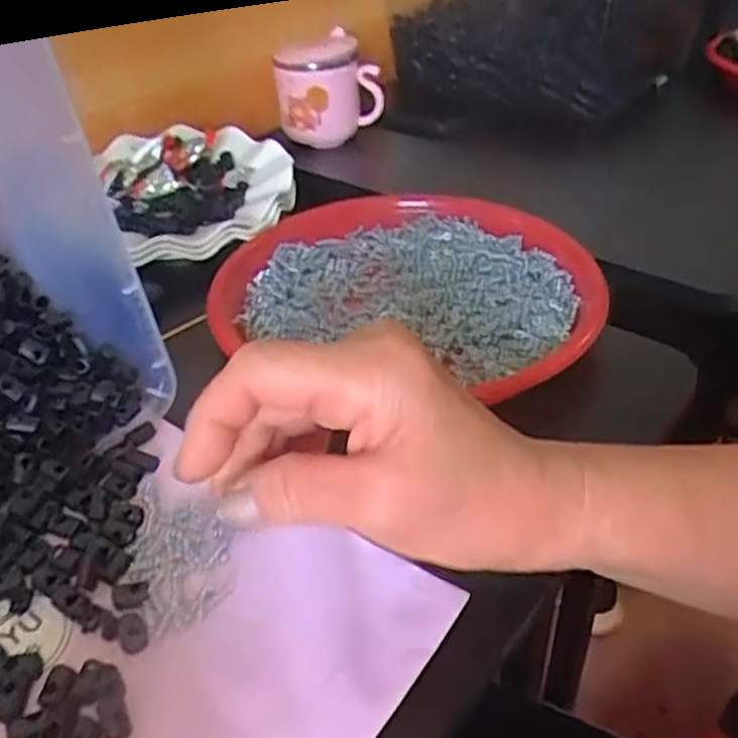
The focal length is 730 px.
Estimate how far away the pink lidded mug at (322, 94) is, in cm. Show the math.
Edge pixels: (336, 25), (336, 147)
Real size ≈ 11.8 cm
Size in pixels = 147 - 25 = 122 px
Depth = focal length × real size / size in pixels = 730 × 11.8 / 122 = 70.6 cm
